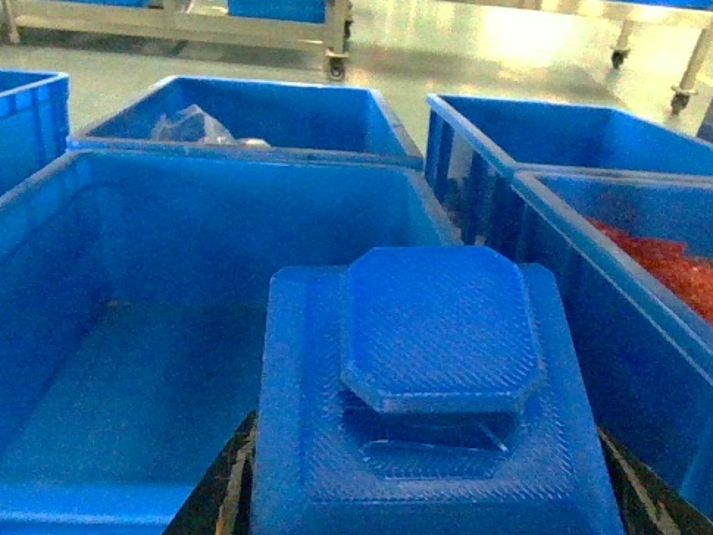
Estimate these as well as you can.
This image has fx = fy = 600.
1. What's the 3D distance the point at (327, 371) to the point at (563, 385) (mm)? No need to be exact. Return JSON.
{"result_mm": 30}
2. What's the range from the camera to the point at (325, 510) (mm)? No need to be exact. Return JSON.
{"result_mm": 63}
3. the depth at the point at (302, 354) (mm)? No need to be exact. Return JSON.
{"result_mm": 76}
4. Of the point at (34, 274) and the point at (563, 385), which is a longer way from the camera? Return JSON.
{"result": "point at (34, 274)"}
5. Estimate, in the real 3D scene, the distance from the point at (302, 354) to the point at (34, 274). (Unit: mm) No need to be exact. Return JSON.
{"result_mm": 428}
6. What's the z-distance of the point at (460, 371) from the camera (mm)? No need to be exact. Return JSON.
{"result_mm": 64}
